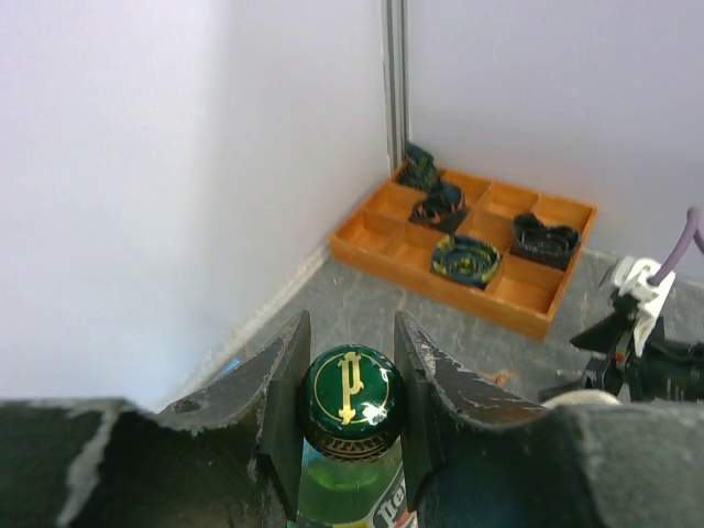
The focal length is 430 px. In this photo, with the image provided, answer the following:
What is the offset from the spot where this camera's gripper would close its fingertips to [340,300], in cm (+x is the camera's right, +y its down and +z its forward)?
(-2.5, 3.8, 49.9)

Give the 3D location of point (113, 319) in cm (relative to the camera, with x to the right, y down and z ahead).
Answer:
(-25.2, 5.8, 43.8)

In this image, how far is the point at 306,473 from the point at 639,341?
0.350 metres

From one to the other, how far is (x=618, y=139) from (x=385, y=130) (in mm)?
366

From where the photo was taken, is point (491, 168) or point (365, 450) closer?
point (365, 450)

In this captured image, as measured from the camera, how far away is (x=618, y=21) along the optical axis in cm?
52.2

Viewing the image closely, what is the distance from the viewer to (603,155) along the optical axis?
63.0cm

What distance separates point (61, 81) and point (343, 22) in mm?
374

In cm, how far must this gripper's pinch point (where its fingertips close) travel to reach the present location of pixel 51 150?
32.7

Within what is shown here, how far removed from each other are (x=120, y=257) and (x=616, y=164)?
0.663 meters

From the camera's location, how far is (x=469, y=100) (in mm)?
694

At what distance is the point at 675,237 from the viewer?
0.635 metres

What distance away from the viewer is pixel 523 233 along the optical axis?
2.047 feet

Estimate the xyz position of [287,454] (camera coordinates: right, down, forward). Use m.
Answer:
(-0.015, 0.040, 0.089)

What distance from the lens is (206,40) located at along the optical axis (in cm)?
41.6

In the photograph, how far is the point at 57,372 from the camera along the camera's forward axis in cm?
40.9

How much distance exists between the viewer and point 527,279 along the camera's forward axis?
625 millimetres

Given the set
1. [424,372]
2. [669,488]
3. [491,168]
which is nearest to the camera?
[669,488]

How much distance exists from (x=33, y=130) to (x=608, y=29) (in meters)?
0.630

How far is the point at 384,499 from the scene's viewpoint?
0.458 feet

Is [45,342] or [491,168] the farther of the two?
[491,168]

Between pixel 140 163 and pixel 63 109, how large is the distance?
0.078 meters

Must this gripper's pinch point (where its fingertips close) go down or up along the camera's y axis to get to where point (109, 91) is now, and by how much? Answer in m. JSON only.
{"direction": "up", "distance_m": 0.164}

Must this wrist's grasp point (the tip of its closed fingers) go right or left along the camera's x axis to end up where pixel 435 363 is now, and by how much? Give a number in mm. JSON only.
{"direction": "right", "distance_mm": 19}

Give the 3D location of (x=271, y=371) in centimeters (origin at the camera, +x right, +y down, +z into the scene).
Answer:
(-1.9, 2.3, 9.3)

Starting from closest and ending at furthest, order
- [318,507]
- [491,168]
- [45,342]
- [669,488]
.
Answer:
1. [669,488]
2. [318,507]
3. [45,342]
4. [491,168]

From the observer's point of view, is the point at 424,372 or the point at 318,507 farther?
the point at 318,507
